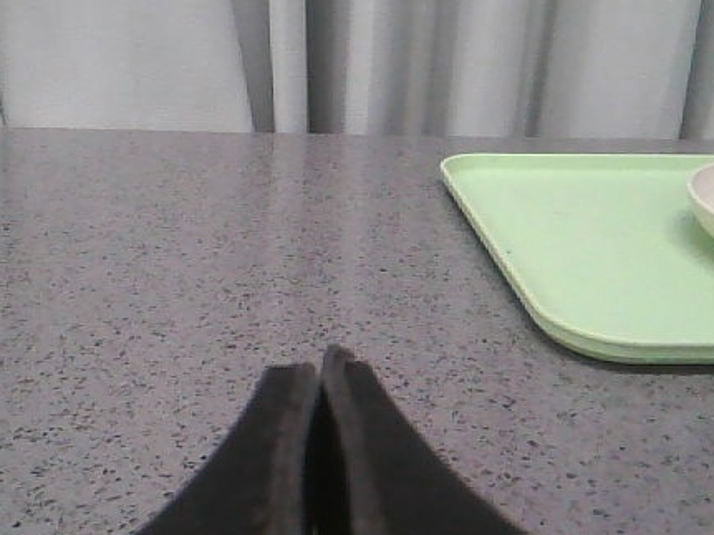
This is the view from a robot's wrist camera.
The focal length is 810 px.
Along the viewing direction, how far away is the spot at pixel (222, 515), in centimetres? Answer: Somewhere near 7.7 centimetres.
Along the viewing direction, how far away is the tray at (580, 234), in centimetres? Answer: Somewhere near 45.7 centimetres.
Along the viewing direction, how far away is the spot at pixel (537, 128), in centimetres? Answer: Somewhere near 70.0 centimetres.
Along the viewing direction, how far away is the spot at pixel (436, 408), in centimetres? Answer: Somewhere near 29.4 centimetres.
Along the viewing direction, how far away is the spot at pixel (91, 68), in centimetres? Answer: Somewhere near 61.6 centimetres.
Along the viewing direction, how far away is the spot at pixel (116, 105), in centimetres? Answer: Somewhere near 62.9 centimetres.
